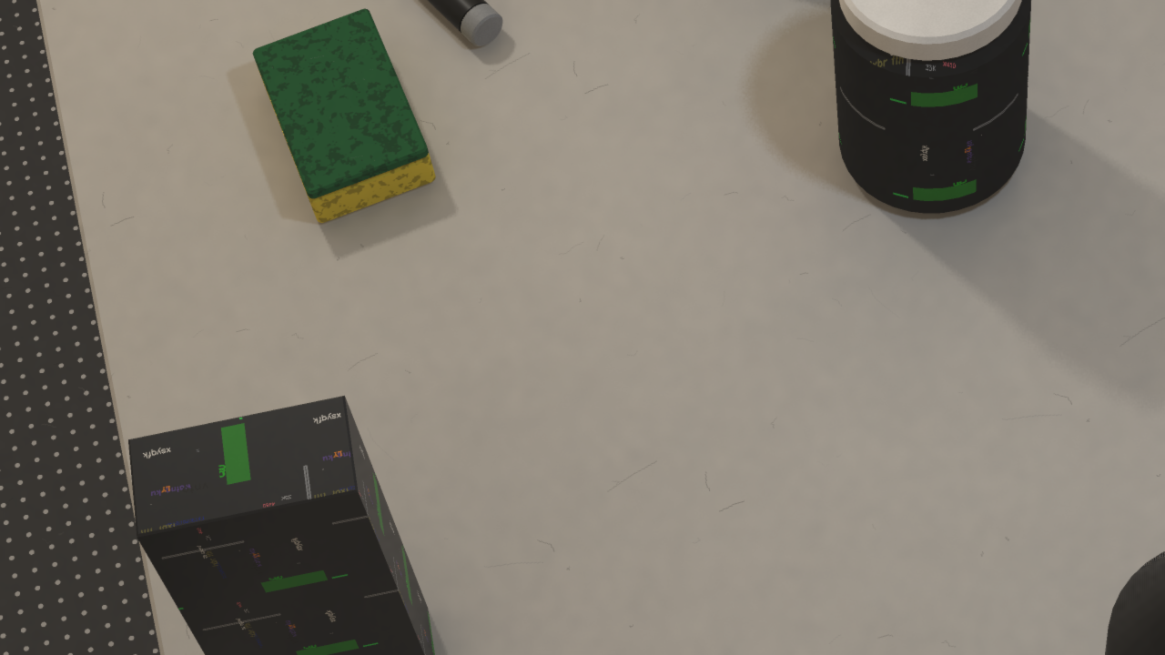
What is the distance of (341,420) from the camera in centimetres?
95.6

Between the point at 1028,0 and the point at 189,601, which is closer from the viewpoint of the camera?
the point at 189,601

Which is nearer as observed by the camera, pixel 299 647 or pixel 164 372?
pixel 299 647

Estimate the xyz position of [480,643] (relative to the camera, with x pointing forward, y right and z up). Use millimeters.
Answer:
(1106, -42, -129)

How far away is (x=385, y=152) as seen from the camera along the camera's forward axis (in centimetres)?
120.3

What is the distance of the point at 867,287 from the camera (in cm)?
117.0

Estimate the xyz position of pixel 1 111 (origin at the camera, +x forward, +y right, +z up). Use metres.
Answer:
(2.186, -0.468, 0.174)

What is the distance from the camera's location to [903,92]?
1105 mm

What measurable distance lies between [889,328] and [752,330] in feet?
0.192

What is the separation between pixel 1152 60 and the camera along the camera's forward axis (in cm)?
121.3

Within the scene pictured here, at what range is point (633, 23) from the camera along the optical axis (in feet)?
4.124

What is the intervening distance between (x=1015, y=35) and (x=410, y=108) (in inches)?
10.97

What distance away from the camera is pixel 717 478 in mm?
1132

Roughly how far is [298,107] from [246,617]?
0.974ft

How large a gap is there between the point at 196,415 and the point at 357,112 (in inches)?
6.10

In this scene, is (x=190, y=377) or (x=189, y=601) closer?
(x=189, y=601)

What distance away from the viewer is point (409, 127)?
1208 millimetres
